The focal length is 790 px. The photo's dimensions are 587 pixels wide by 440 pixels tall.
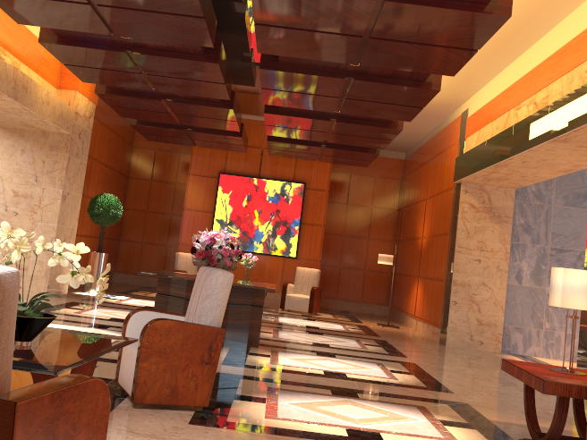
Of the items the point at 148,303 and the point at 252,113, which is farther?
the point at 252,113

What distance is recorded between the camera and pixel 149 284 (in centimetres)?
2010

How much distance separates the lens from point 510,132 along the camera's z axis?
10309mm

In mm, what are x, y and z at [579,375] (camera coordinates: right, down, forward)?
(2002, 1082, 5665)

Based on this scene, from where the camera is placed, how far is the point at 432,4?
21.1 feet

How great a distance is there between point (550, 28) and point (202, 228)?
10.3m

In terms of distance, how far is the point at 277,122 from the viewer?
12813 mm

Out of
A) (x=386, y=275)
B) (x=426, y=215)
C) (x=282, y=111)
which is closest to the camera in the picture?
(x=282, y=111)

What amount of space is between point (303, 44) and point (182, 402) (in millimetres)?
4075

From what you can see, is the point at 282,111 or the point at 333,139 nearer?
the point at 282,111

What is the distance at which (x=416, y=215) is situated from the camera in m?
17.3

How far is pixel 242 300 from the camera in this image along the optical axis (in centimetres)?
959

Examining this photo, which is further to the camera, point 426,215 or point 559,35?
point 426,215

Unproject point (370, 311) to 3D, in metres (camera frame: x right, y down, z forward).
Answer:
(1.94, 2.29, 20.17)

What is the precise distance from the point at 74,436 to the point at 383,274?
58.1 ft

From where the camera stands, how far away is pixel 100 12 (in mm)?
7827

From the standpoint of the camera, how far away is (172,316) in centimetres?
599

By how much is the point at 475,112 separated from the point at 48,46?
6.81m

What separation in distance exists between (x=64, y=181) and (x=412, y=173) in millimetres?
8400

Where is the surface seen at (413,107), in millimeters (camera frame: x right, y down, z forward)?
(1595, -1490, 10455)

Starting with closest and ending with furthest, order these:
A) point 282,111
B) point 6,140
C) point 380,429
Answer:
point 380,429
point 282,111
point 6,140

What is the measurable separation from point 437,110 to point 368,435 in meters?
10.2

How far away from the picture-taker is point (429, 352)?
11779 millimetres
